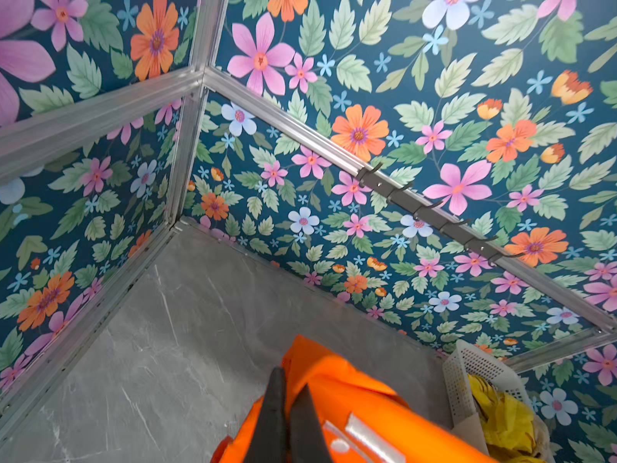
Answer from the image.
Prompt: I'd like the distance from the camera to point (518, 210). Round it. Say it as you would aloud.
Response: sixty-two centimetres

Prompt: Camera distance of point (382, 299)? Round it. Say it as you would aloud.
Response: eighty-six centimetres

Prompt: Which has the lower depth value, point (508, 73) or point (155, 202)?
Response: point (508, 73)

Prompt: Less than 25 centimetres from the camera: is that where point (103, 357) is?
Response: no

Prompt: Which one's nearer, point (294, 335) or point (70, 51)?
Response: point (70, 51)

